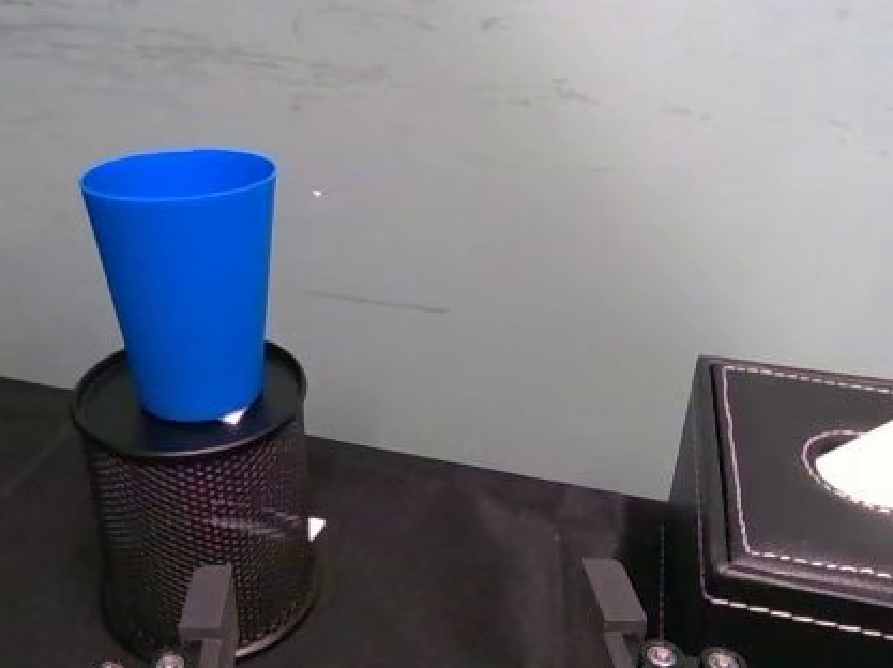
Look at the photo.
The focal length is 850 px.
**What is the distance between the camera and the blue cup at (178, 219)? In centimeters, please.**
24.8cm.

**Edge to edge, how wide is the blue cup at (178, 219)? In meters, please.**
0.050m.

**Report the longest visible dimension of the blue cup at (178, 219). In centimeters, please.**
9.5cm.

